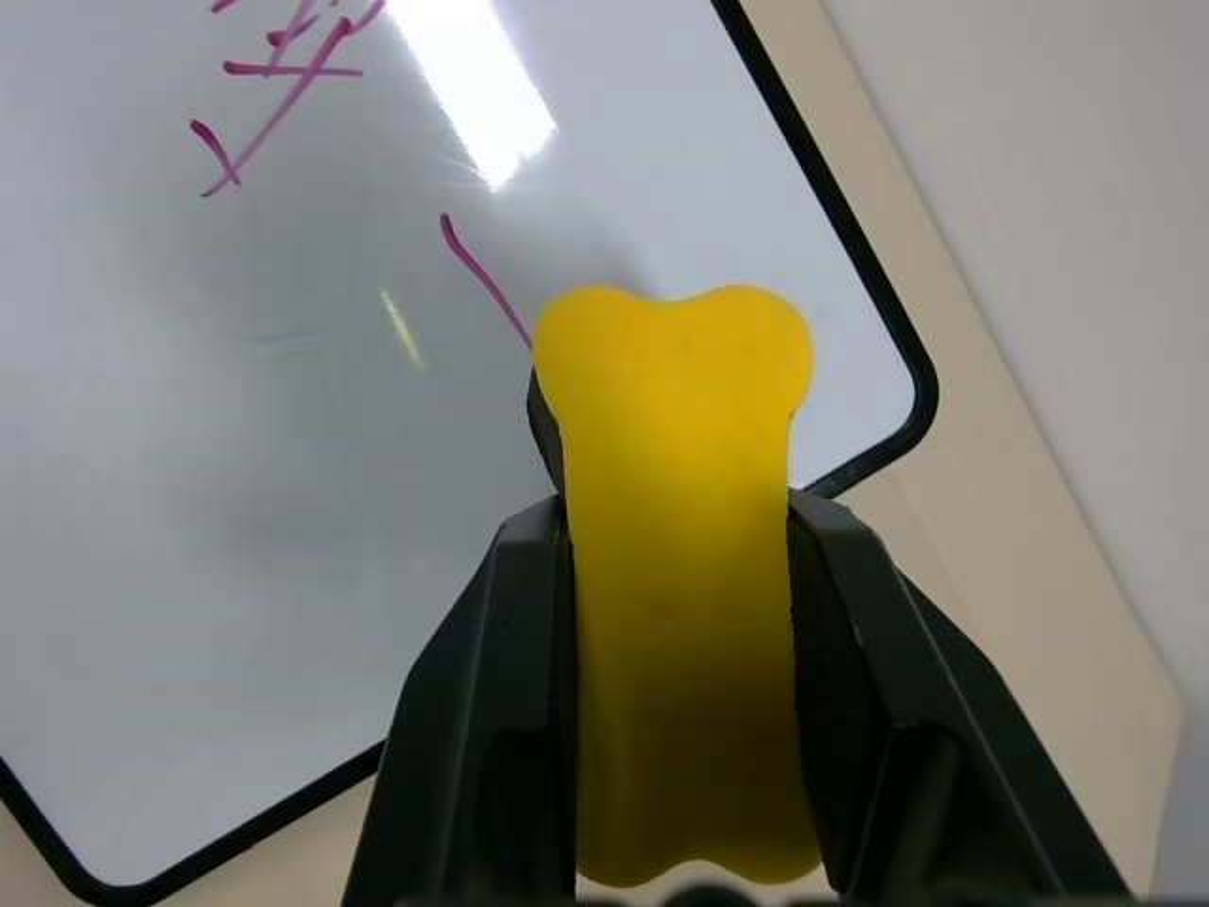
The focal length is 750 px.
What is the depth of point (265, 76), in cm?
15.1
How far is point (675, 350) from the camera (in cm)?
8.4
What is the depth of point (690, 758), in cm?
7.7
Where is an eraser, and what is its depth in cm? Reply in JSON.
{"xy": [681, 567], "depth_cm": 7.9}
